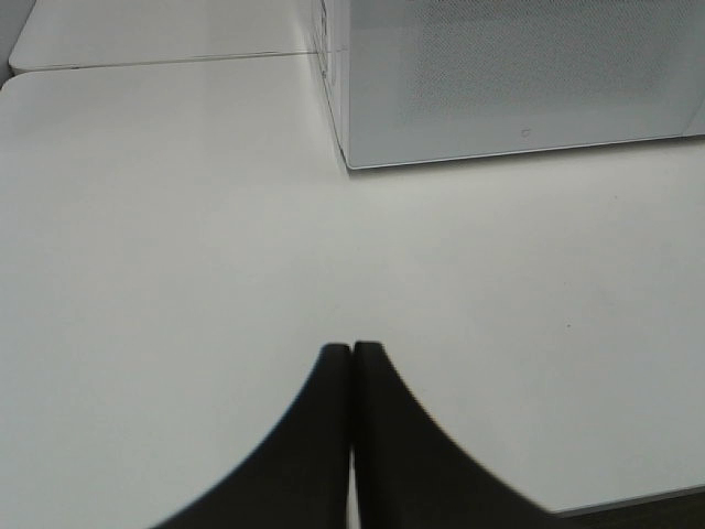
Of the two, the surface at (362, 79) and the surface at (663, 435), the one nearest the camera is the surface at (663, 435).
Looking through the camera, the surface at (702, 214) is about 0.501m away.
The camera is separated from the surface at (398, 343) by 0.411m.
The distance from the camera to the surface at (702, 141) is 0.570m.
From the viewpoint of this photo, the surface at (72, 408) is 0.377m away.
